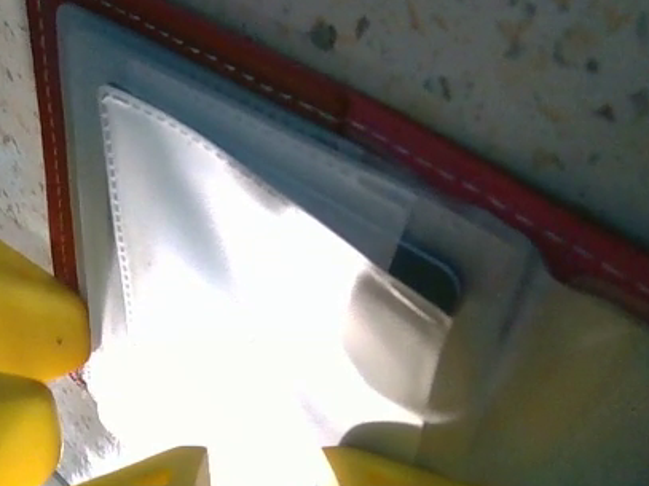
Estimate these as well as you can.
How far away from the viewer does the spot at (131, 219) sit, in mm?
102
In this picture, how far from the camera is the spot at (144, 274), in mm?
107
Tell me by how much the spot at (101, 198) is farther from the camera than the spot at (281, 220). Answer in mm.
27
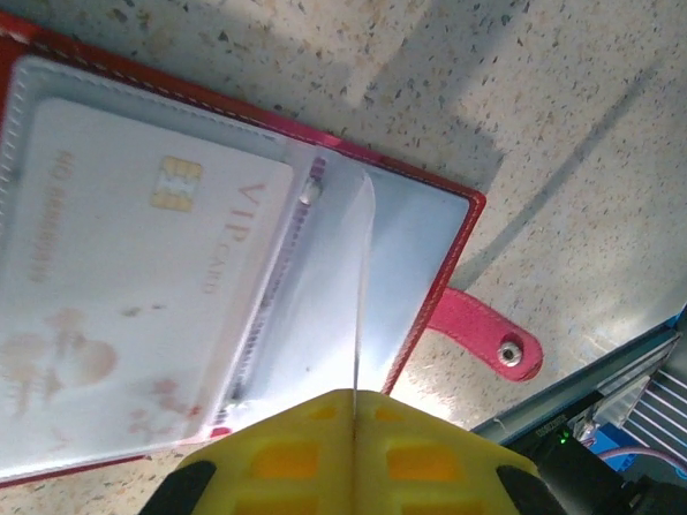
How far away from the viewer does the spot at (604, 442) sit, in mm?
538
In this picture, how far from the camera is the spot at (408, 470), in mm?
71
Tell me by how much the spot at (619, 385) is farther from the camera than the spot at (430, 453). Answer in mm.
430
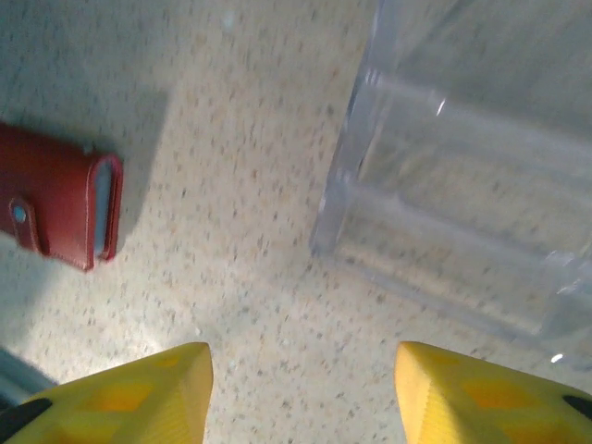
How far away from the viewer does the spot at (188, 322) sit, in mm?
227
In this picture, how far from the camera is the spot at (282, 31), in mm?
176
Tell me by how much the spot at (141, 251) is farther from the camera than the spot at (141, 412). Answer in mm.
170
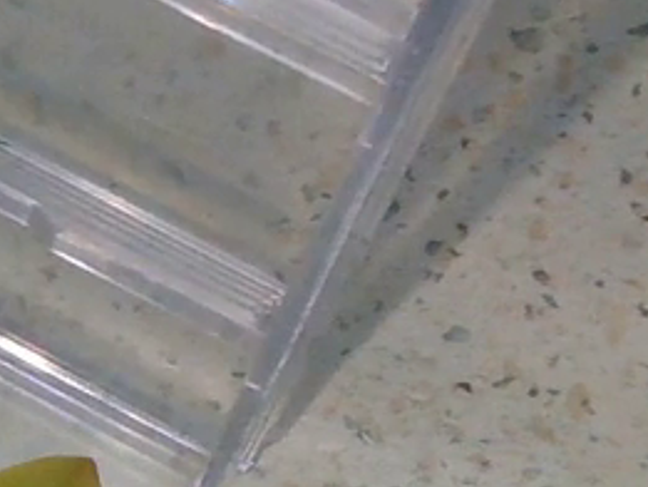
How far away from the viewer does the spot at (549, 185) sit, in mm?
131
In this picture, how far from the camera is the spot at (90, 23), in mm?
136
